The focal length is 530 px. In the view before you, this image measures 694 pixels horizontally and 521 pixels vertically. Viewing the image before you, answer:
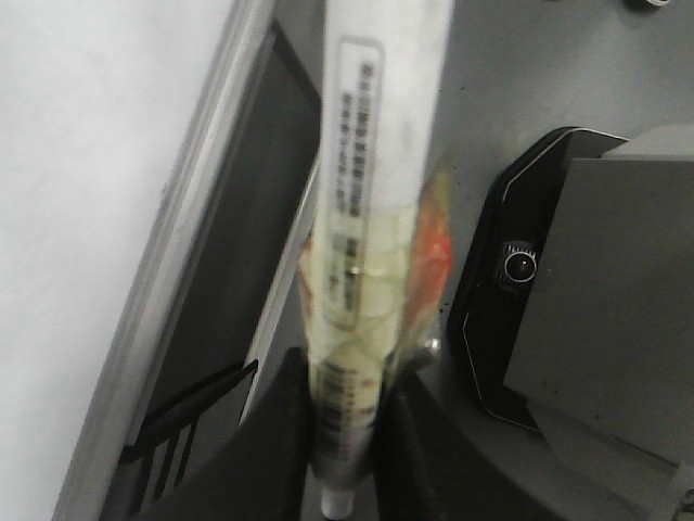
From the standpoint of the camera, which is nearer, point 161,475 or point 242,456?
point 242,456

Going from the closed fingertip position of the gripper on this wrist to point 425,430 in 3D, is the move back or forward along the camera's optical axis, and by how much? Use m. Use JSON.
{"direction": "back", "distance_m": 0.034}

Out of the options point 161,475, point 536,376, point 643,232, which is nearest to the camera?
point 161,475

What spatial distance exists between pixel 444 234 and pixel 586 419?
60.9 cm

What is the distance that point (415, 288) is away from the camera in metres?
0.100

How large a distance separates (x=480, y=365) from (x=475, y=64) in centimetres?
57.2

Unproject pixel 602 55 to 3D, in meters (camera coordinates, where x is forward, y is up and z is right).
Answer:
(1.024, 0.346, 0.483)

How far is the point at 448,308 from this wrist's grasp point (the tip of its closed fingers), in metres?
0.962

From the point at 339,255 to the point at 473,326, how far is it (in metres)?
0.877

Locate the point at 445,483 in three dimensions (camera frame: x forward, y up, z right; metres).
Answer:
(0.069, -0.032, 0.013)

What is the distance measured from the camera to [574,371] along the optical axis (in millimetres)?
661

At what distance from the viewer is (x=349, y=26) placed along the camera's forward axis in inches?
2.49

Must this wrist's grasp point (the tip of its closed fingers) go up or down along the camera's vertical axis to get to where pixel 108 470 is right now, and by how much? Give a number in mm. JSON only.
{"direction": "down", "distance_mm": 70}

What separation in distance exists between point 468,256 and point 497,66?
0.372 m

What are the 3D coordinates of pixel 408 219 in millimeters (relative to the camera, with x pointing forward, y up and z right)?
(78, 3, 9)

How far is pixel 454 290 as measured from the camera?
3.460 feet

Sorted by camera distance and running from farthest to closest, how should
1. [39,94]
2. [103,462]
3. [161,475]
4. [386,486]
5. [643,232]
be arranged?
[643,232] → [161,475] → [103,462] → [39,94] → [386,486]

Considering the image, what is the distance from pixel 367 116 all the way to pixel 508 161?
1028mm

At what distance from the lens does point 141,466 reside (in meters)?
0.369

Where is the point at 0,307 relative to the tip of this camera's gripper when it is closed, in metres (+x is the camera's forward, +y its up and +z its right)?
(0.078, 0.008, -0.125)

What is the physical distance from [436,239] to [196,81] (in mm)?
166

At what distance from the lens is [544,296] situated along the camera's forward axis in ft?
2.585

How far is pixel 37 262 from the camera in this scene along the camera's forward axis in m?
0.200

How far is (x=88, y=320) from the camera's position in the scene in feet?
0.726

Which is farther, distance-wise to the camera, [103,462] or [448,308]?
[448,308]

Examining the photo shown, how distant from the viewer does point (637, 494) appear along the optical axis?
629 millimetres
